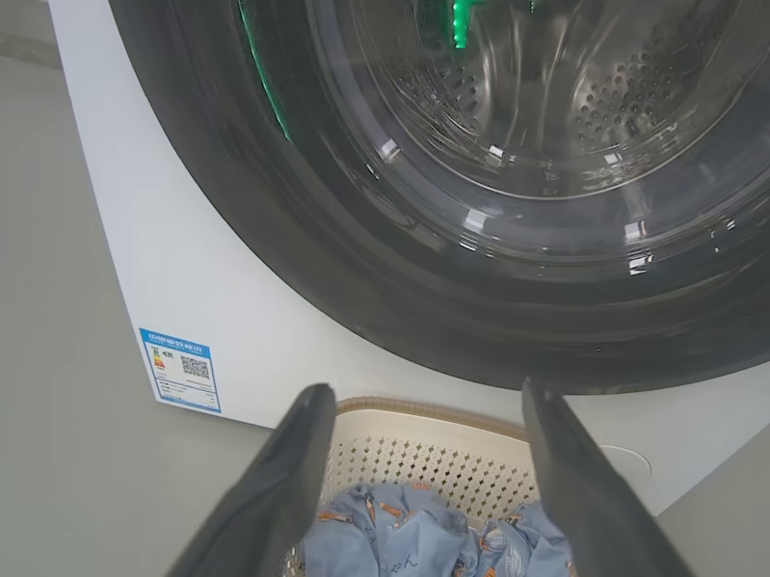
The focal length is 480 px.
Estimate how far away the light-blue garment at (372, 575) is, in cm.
39.4
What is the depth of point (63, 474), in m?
0.438
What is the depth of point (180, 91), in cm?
25.1
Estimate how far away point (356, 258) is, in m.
0.309
